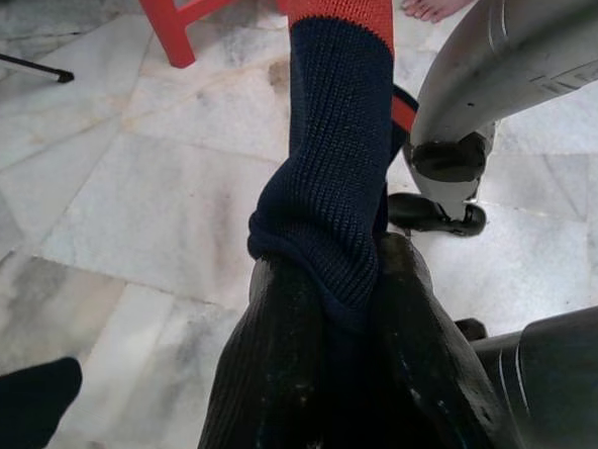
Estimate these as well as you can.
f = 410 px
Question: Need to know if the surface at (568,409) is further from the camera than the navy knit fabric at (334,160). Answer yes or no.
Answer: yes

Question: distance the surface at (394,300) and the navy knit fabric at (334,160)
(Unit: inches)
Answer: 1.0 inches

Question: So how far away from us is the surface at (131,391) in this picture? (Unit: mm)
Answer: 778 millimetres

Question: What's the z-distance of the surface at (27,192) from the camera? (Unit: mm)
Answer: 908 millimetres

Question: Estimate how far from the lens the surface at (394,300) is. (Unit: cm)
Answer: 6.4 centimetres

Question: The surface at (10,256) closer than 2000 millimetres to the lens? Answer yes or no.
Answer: yes

